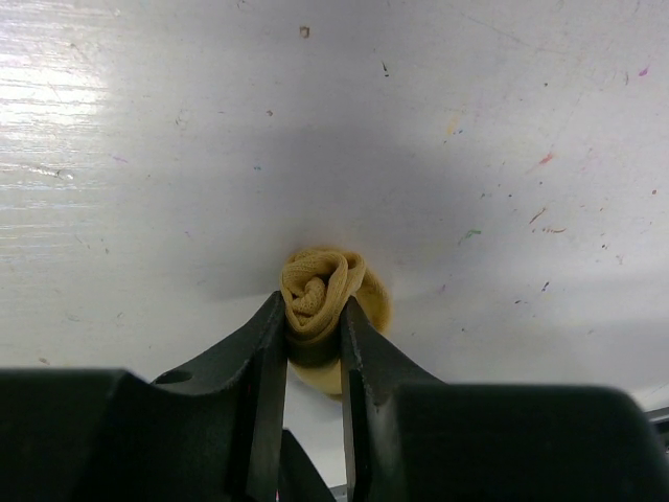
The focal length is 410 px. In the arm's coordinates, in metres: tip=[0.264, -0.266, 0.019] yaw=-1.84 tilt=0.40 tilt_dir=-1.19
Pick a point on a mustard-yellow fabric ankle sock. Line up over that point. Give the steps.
Mustard-yellow fabric ankle sock: at (321, 277)
Spot straight below the gripper: (307, 280)
Offset right in the image ≈ 0.003 m
Offset up in the image ≈ 0.009 m
Image right, in the arm's axes = (cos(yaw), sin(yaw)) = (cos(-1.84), sin(-1.84)) = (-0.266, -0.964)
Image up, in the arm's axes = (-sin(yaw), cos(yaw)) = (0.964, -0.266)
Move = offset right × image right + offset up × image up = 0.003 × (-0.266, -0.964) + 0.009 × (0.964, -0.266) = (0.008, -0.005) m
Target = tip + move = (0.264, -0.266) + (0.008, -0.005) = (0.272, -0.271) m
Distance to move = √(0.008² + (-0.005)²) = 0.009 m
Lined up before the move (within 0.02 m)? 0.009 < 0.02, so yes
